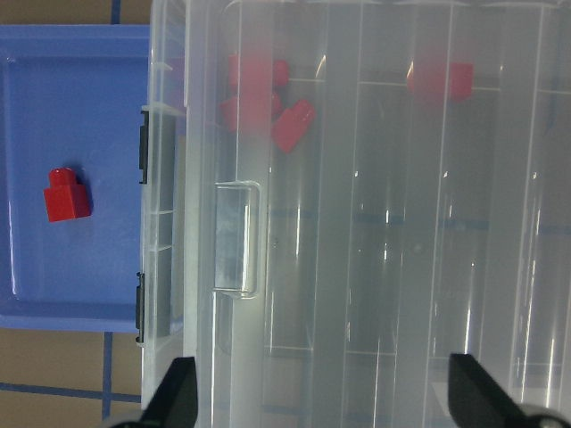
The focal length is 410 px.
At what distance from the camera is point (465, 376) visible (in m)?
0.131

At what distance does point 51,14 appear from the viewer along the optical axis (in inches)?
18.01

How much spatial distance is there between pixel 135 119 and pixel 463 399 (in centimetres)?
43.4

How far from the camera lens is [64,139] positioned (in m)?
0.469

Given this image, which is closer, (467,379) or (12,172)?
(467,379)

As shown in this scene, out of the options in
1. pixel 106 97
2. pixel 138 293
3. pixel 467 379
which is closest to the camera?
pixel 467 379

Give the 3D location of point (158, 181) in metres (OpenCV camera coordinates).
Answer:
(-0.094, -0.025, 0.300)

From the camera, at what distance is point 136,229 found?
475mm

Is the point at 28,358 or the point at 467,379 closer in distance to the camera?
the point at 467,379

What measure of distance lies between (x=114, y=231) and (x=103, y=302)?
8.6 centimetres

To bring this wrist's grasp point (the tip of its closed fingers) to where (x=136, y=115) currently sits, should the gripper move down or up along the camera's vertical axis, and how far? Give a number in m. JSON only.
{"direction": "up", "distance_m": 0.170}

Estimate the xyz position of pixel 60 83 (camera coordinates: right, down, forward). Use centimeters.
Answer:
(-25.5, -14.8, 46.2)

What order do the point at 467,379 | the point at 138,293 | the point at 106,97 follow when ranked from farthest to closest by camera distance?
the point at 106,97
the point at 138,293
the point at 467,379

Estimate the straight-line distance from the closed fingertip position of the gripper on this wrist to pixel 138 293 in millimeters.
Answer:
192

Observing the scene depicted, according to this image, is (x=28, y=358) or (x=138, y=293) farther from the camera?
(x=28, y=358)

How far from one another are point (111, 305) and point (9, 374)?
160mm

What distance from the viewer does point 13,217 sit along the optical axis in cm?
48.0

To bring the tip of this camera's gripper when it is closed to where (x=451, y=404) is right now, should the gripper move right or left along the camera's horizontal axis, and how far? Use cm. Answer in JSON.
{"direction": "right", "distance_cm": 4.5}

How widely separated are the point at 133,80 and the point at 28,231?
0.214 meters

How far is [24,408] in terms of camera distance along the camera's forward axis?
50.4 cm

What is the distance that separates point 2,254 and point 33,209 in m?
0.063

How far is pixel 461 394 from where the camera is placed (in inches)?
5.30

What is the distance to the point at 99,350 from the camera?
491 mm

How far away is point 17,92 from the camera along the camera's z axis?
1.526ft

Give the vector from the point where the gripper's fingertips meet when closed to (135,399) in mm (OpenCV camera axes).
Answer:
(-196, 163, 336)

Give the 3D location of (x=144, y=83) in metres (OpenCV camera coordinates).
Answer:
(-0.159, -0.147, 0.459)

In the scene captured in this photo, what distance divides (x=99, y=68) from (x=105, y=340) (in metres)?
0.313
